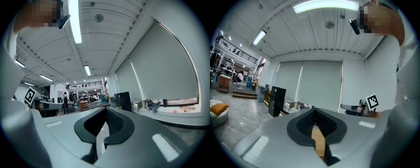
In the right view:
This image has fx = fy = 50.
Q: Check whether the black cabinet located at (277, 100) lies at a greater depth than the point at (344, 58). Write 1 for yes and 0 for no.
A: 0
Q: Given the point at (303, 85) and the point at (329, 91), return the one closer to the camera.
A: the point at (329, 91)
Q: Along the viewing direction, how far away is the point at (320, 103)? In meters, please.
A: 1.75 metres
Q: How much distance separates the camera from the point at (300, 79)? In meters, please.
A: 2.17 metres
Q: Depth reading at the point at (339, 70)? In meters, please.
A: 1.82 metres
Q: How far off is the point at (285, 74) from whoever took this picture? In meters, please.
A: 2.46 metres
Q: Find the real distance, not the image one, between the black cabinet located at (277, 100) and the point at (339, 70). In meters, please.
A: 2.57 metres
